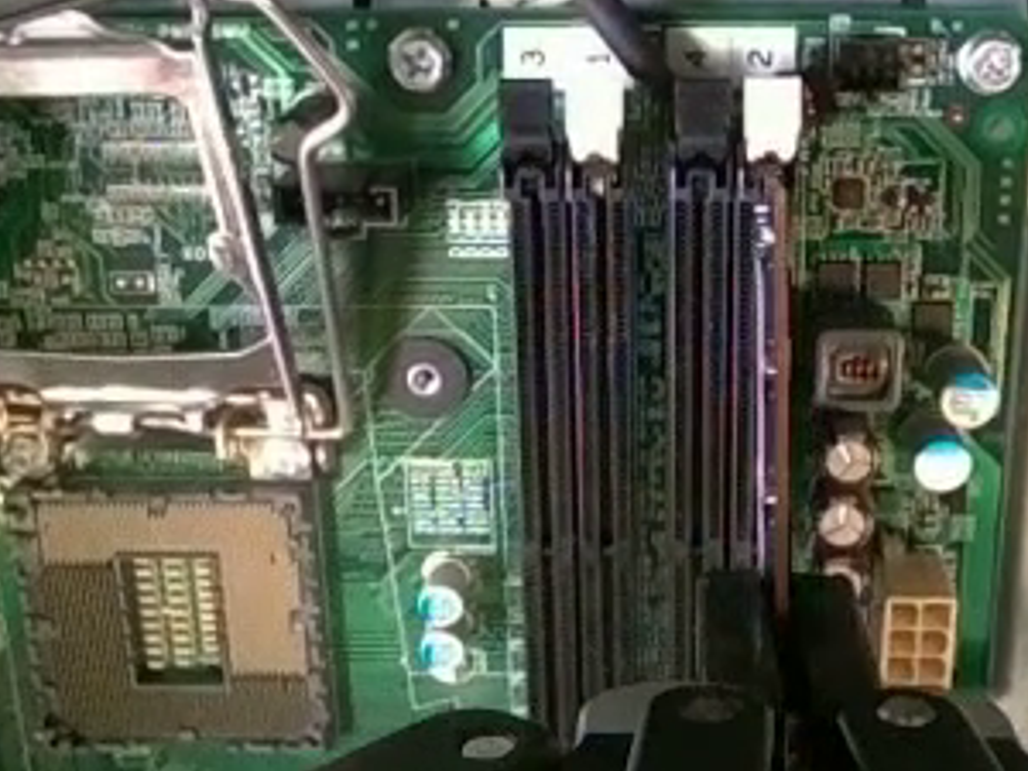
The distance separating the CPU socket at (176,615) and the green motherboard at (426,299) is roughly 6 cm.
